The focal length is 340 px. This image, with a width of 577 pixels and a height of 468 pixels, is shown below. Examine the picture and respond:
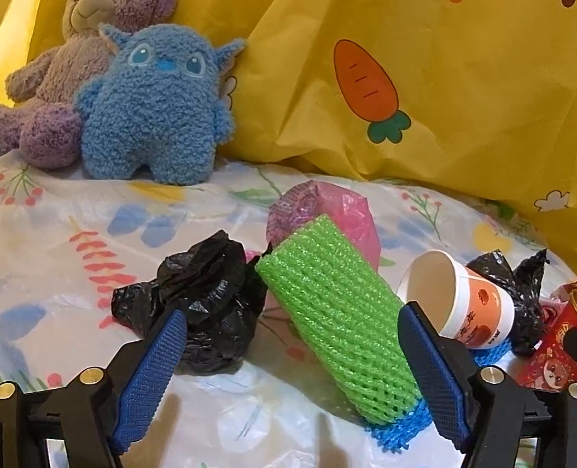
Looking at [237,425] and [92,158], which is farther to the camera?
[92,158]

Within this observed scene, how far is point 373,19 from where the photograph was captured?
38.3cm

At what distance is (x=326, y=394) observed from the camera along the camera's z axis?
0.185m

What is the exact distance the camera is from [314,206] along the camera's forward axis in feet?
0.741

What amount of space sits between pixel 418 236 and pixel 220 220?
237mm

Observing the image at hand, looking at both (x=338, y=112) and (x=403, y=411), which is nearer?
(x=403, y=411)

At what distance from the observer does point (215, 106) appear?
0.381m

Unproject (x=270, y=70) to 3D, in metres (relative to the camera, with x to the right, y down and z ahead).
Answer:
(-0.022, -0.193, 0.358)

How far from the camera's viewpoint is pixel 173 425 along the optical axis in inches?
5.70

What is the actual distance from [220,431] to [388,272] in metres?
0.227

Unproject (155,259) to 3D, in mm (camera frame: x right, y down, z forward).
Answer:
(-109, 21, 257)

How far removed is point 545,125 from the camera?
33.7cm

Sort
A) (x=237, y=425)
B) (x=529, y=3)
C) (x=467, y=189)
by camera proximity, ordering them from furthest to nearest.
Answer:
1. (x=467, y=189)
2. (x=529, y=3)
3. (x=237, y=425)

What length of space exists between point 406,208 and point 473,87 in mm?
195

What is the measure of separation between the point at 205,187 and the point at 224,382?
0.783ft

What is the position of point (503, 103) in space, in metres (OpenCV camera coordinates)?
(0.287, -0.172, 0.351)

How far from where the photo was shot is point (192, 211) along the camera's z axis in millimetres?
321

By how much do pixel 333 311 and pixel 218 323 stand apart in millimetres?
59

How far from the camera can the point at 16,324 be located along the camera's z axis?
15.6 cm

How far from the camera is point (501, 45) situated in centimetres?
31.7

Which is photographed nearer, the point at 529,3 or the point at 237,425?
the point at 237,425

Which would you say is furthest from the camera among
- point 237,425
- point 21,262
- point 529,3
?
point 529,3

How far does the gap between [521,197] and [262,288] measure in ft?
1.481
